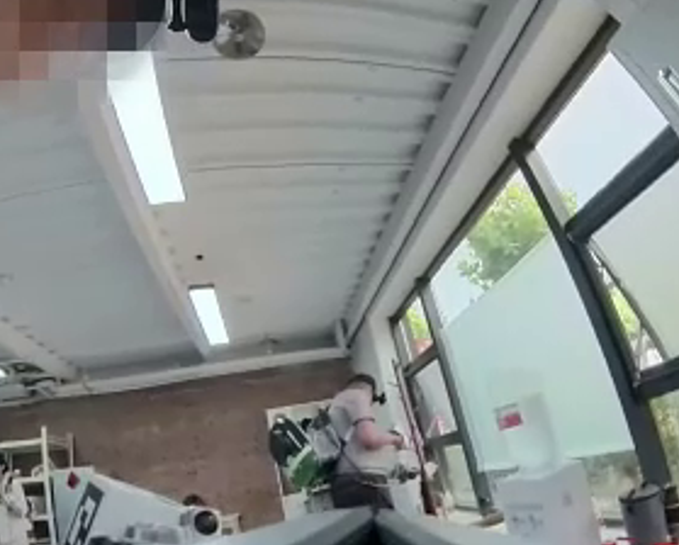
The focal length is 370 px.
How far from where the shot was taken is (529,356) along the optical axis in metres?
2.181

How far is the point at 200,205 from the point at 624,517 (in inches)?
119.88

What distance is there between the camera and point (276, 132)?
2.212 metres

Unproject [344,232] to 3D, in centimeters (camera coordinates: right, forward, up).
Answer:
(3.9, 326.5, 35.4)

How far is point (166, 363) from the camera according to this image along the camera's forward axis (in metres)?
4.555

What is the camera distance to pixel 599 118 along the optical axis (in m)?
1.565

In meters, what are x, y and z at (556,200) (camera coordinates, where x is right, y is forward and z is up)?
(1.186, 1.854, 0.435)

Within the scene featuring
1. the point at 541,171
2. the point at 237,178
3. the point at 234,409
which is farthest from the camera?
the point at 234,409

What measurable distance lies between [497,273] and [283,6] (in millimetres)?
2120

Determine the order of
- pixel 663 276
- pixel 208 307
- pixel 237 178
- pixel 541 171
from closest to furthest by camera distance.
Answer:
pixel 663 276, pixel 541 171, pixel 237 178, pixel 208 307

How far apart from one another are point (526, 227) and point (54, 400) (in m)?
5.835

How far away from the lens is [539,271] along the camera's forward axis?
2093mm

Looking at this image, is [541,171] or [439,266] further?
[439,266]

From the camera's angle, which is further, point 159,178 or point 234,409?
point 234,409

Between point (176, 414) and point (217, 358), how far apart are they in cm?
91.7

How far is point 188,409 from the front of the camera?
446.4 centimetres

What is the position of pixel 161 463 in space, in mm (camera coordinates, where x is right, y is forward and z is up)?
(-2313, 4093, -2323)

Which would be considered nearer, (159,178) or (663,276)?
(663,276)

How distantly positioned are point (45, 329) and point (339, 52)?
12.796ft

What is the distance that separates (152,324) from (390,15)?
144.50 inches

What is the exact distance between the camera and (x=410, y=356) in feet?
13.688

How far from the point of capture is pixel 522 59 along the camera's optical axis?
163.0cm

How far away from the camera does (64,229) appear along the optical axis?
2.427m
